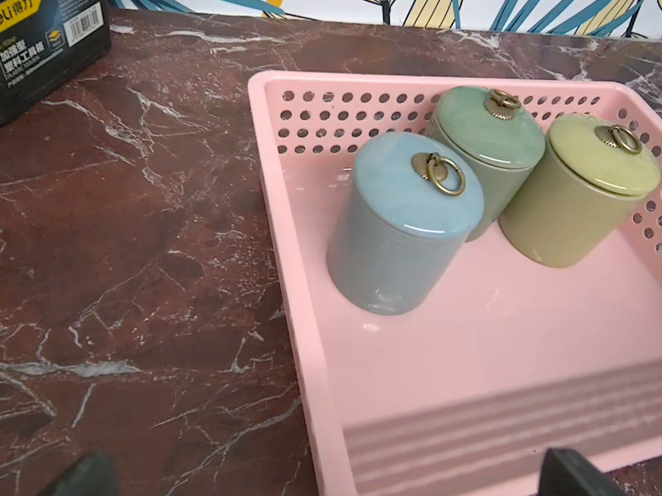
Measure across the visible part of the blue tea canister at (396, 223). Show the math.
Actual size ≈ 6.9 cm
Opposite edges: (345, 207), (463, 244)
Size in the image = √((463 - 345)² + (244 - 207)²) = 124 px
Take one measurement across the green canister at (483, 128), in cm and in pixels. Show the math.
Actual size ≈ 8.1 cm
Opposite edges: (466, 86), (511, 198)
Size in the image = √((511 - 466)² + (198 - 86)²) = 121 px
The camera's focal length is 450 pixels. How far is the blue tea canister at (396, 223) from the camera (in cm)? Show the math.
Distance from the camera = focal length × actual size / size in the image = 450 × 6.9 / 124 = 25.0 cm
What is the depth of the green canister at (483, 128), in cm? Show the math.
Distance from the camera = focal length × actual size / size in the image = 450 × 8.1 / 121 = 30.1 cm
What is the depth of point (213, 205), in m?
0.332
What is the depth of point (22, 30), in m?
0.314
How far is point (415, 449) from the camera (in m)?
0.254
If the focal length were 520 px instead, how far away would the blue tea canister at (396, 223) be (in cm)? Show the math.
Distance from the camera = focal length × actual size / size in the image = 520 × 6.9 / 124 = 28.9 cm
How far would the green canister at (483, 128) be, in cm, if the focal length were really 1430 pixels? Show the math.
Distance from the camera = focal length × actual size / size in the image = 1430 × 8.1 / 121 = 95.7 cm
